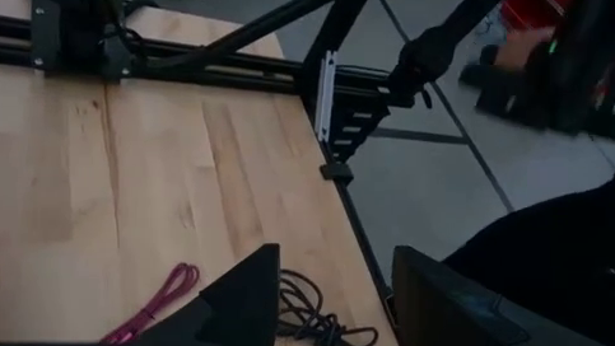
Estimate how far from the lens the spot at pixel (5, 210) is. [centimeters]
~44.0 cm
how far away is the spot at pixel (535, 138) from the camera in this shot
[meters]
~3.265 m
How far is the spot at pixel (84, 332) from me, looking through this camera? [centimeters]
~40.1 cm
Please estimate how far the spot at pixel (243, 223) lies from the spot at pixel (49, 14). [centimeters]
~41.2 cm
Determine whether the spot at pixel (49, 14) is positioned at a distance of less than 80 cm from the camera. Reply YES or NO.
YES
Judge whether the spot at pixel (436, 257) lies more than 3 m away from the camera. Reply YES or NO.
NO
